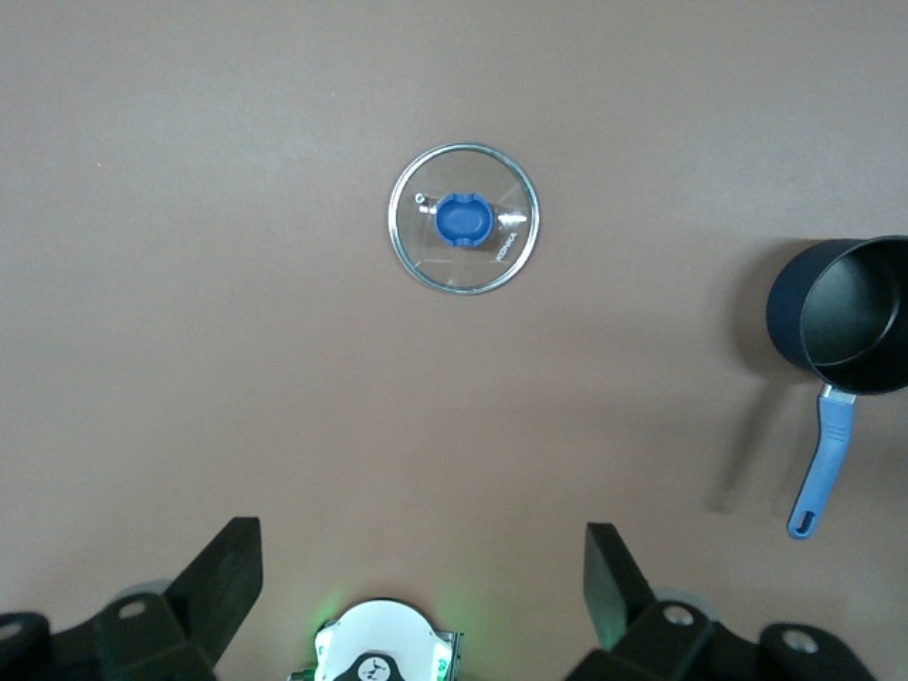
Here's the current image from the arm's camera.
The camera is 65.5 centimeters above the tabletop.
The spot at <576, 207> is 0.0 centimeters above the tabletop.
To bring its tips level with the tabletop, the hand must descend 50.8 centimeters.
